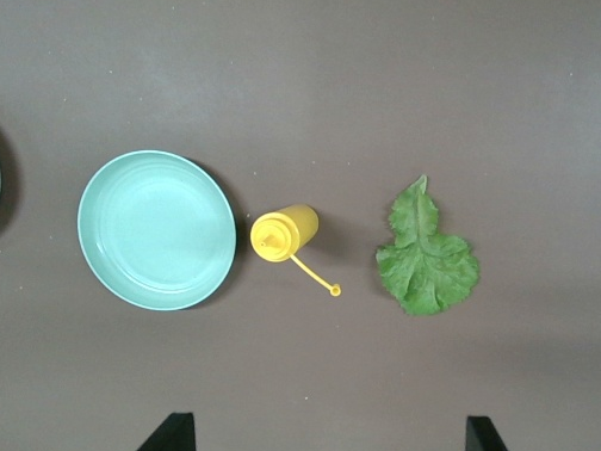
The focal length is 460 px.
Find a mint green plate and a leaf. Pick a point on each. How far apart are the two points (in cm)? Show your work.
Mint green plate: pixel (156, 223), depth ≈ 58.1 cm
Leaf: pixel (429, 267), depth ≈ 57.0 cm
Gap in the image plane ≈ 34.7 cm
Depth gap = 58.1 − 57.0 = 1.1 cm
Total distance = √(gap in the image plane² + depth gap²) = √(34.7² + 1.1²) = 34.7 cm
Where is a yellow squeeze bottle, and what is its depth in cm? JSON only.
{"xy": [282, 232], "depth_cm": 42.8}
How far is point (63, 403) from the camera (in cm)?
64.3
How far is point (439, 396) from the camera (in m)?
0.616
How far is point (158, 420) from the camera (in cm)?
64.2
